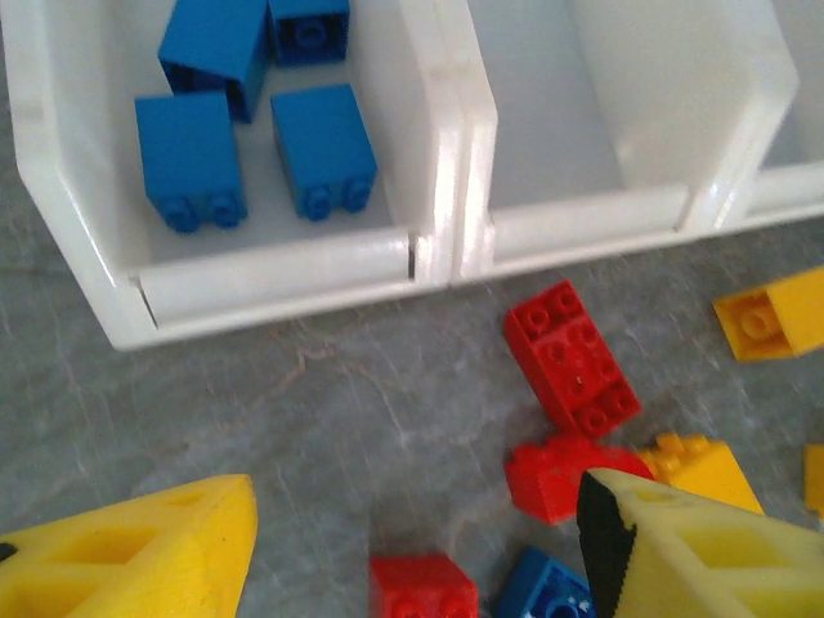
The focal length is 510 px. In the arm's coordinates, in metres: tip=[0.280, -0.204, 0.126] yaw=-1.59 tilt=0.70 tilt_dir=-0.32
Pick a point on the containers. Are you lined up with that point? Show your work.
Containers: pixel (444, 169)
Where the gripper would land if it went straight down: (345, 456)
Offset right in the image ≈ 0.022 m
Offset up in the image ≈ 0.091 m
Image right, in the arm's axes = (cos(yaw), sin(yaw)) = (cos(-1.59), sin(-1.59)) = (-0.019, -1.000)
Image up, in the arm's axes = (-sin(yaw), cos(yaw)) = (1.000, -0.019)
Move = offset right * image right + offset up * image up = 0.022 * (-0.019, -1.000) + 0.091 * (1.000, -0.019) = (0.091, -0.024) m
New position = tip + move = (0.280, -0.204) + (0.091, -0.024) = (0.371, -0.228) m
Length of the move = sqrt(0.091^2 + (-0.024)^2) = 0.094 m
Lined up (within 0.02 m)? 0.094 >= 0.02, so no
